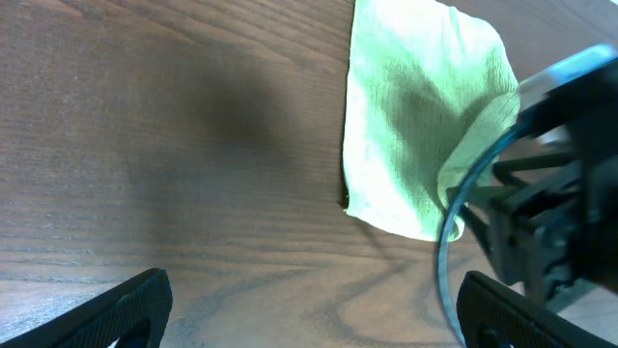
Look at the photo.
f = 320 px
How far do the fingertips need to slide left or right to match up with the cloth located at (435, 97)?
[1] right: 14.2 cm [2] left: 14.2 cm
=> [1] right: 14.2 cm
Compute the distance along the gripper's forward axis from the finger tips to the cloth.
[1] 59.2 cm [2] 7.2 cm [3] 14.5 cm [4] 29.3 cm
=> [4] 29.3 cm
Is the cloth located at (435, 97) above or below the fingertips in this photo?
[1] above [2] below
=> [1] above
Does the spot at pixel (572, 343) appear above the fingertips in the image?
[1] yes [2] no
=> [2] no
